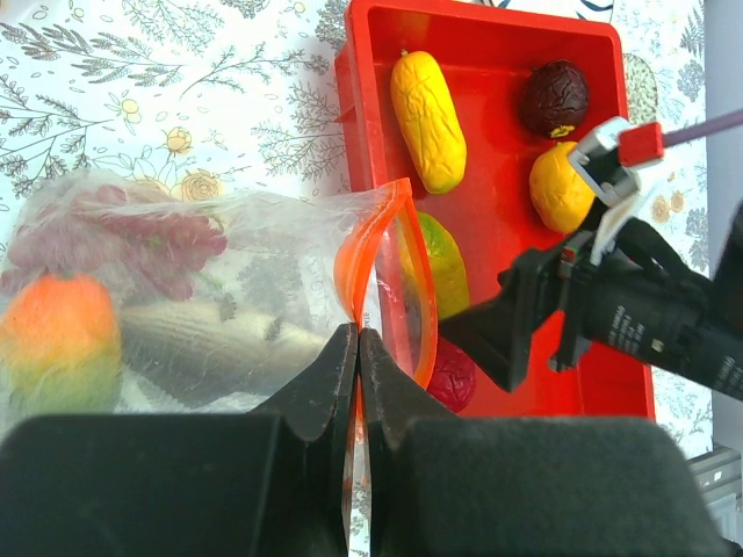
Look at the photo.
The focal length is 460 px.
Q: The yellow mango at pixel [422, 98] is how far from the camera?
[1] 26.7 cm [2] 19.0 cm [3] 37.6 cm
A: 3
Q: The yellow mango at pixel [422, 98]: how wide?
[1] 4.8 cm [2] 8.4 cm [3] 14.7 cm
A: 1
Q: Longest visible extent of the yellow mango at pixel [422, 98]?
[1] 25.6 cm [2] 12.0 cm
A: 2
